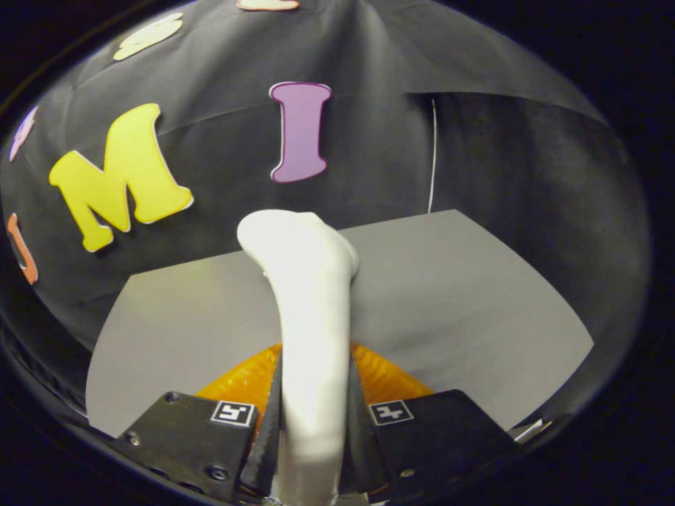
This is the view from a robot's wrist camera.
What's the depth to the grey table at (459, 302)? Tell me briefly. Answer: Close to 156mm.
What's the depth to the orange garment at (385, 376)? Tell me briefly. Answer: Close to 96mm.
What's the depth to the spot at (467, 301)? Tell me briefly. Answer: Close to 156mm.
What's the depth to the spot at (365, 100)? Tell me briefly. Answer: Close to 382mm.
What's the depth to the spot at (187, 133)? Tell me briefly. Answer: Close to 317mm.
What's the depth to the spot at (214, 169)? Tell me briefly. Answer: Close to 398mm.
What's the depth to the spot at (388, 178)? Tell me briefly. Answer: It's 521mm away.
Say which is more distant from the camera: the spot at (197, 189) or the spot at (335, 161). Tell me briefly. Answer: My answer is the spot at (335, 161).
